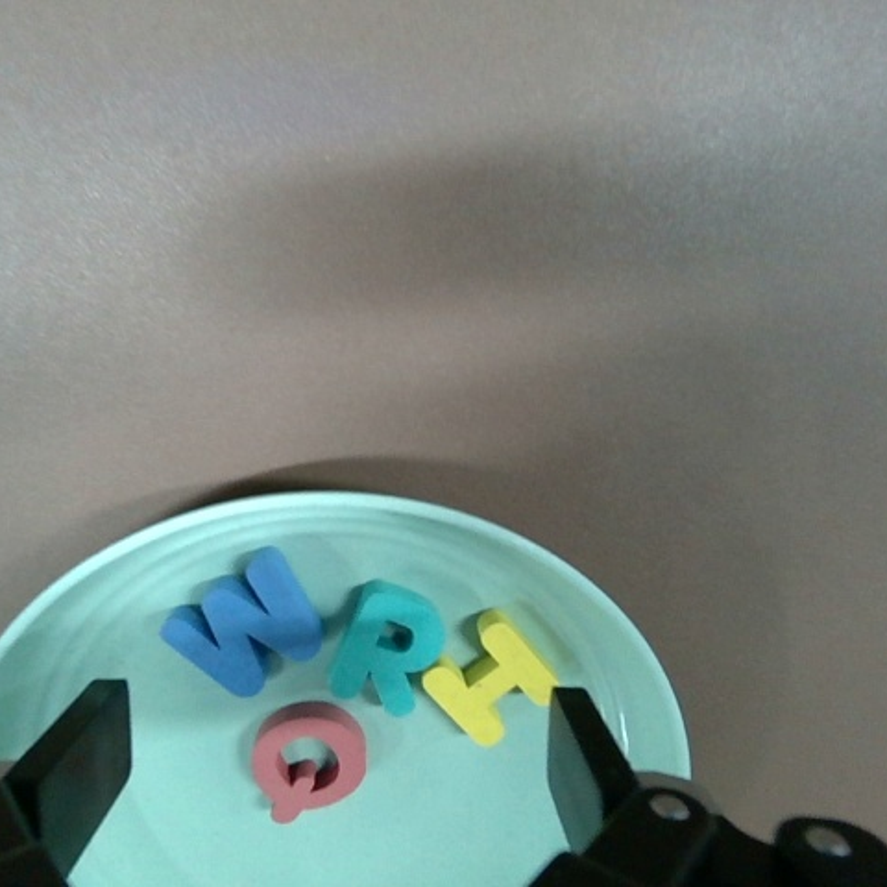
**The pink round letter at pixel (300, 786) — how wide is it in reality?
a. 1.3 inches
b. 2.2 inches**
a.

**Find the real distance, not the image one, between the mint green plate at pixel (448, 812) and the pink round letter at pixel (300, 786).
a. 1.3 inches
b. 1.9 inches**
b.

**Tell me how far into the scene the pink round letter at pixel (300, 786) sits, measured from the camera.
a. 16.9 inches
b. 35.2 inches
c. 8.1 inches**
c.

